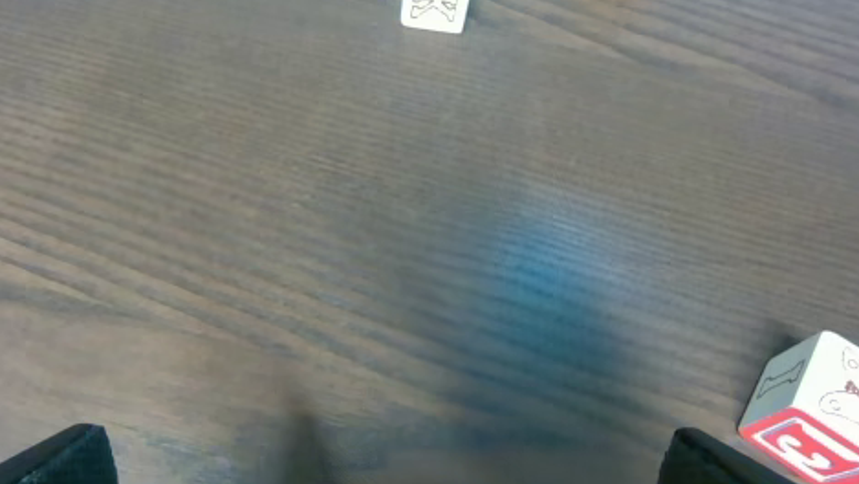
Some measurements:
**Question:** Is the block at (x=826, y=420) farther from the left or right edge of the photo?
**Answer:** Left

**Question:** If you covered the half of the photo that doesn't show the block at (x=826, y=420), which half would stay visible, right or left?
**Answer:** Right

